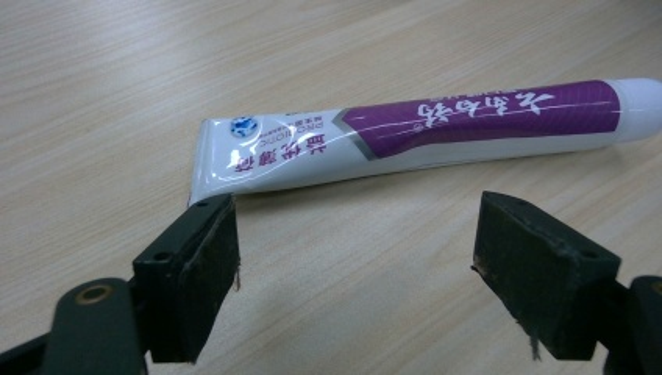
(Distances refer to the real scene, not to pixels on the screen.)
Could you work out the distance between point (420, 160) and point (559, 317)? Tell me briefly.
Answer:
~8.7 cm
i need the depth for point (272, 325)
Tell me briefly.
Answer:
I'd estimate 12.1 cm.
Depth to point (559, 317), please. Tell me briefly.
Answer:
I'd estimate 6.6 cm.
Can you tell me whether point (420, 160) or point (170, 302) is closer to the camera? Tell me briefly.
Answer:
Point (170, 302).
depth of point (284, 58)
Tell me briefly.
Answer:
19.5 cm.
